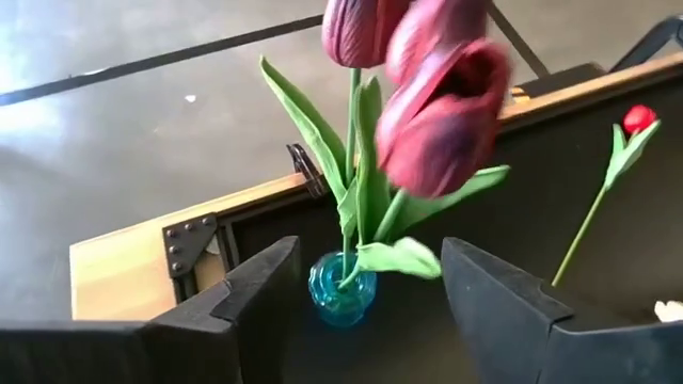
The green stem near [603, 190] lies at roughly 0.435 meters from the camera.
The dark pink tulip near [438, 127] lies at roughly 0.098 meters from the camera.
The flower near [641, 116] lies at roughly 0.461 meters from the camera.
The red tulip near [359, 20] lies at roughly 0.127 meters from the camera.
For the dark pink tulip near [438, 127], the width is 0.034 meters.
